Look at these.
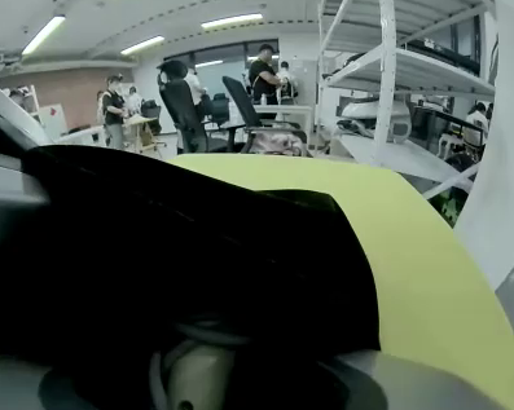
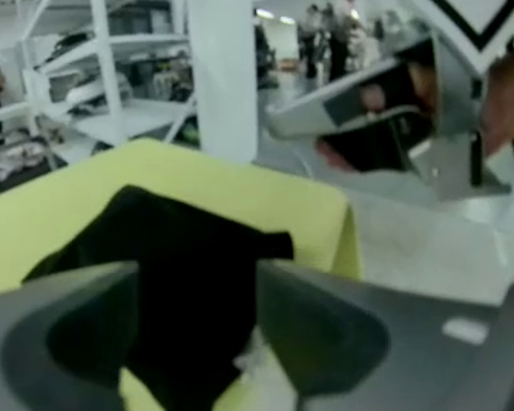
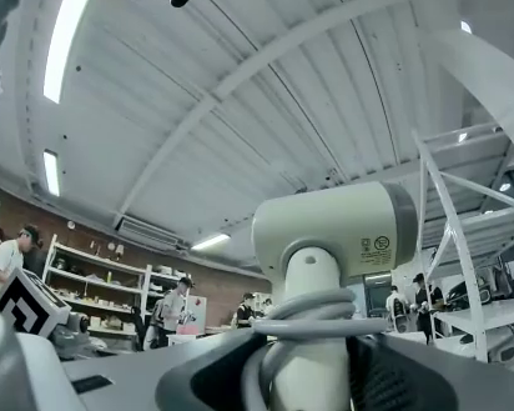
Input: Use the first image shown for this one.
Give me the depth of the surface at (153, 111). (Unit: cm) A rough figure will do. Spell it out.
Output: Four hundred centimetres.
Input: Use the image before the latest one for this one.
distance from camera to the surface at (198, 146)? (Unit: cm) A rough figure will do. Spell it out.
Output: One hundred forty-six centimetres.
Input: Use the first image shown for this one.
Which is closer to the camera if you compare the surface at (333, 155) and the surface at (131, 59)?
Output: The surface at (333, 155).
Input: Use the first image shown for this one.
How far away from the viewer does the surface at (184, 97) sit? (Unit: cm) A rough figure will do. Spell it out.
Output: One hundred twenty-four centimetres.
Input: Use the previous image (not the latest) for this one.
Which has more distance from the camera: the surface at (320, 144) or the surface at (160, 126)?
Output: The surface at (160, 126).
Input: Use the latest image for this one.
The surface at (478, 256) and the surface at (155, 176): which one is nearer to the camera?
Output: The surface at (478, 256).
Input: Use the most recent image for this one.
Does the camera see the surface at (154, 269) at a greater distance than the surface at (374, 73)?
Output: Yes.
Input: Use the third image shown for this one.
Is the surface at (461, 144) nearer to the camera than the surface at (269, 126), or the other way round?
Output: The surface at (461, 144).
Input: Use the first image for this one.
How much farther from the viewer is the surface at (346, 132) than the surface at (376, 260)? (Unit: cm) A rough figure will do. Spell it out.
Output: One hundred centimetres.
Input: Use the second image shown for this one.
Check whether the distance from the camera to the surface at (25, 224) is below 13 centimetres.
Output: No.
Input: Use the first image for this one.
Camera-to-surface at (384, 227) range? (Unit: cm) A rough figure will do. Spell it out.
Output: Twenty-six centimetres.
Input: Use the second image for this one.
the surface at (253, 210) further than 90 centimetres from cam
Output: No.
